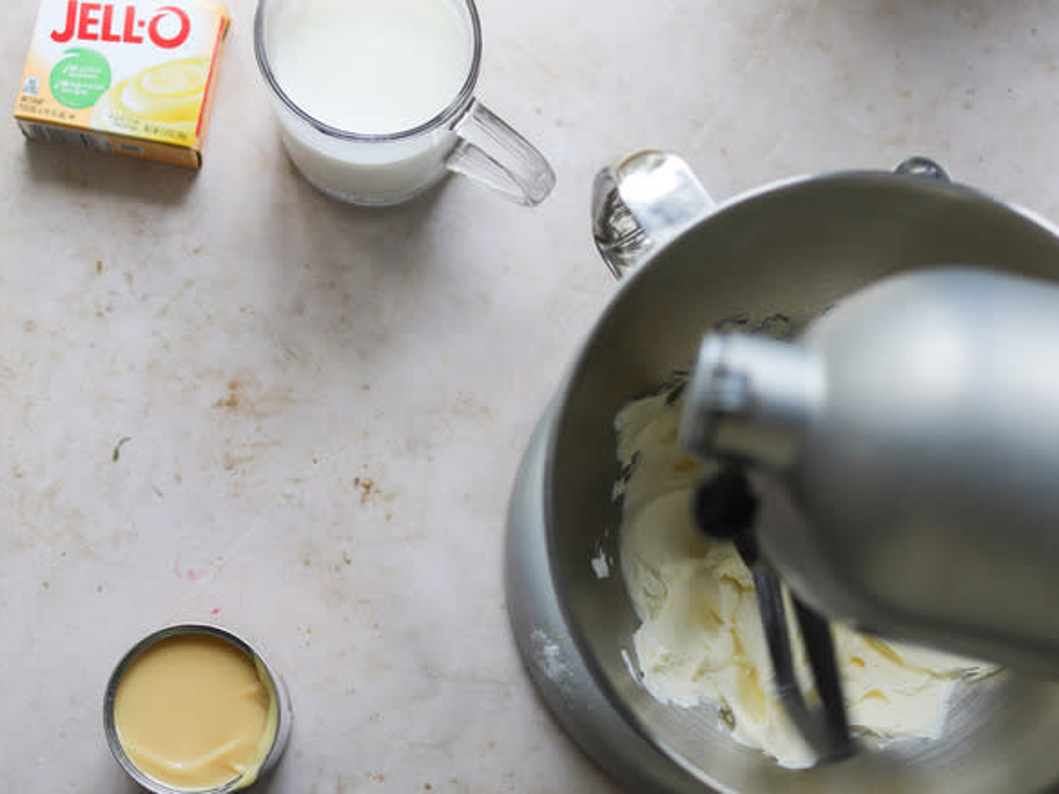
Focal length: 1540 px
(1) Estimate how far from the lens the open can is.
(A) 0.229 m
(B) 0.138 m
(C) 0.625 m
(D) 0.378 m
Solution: C
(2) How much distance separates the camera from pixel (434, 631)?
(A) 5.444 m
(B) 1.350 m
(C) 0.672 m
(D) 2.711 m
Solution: C
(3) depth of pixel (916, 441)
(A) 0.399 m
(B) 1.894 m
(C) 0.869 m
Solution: A
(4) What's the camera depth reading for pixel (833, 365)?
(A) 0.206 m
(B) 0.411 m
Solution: B
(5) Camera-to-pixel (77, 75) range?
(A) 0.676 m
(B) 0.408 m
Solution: A
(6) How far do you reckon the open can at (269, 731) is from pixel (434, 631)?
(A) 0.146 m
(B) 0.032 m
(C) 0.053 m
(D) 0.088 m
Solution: D
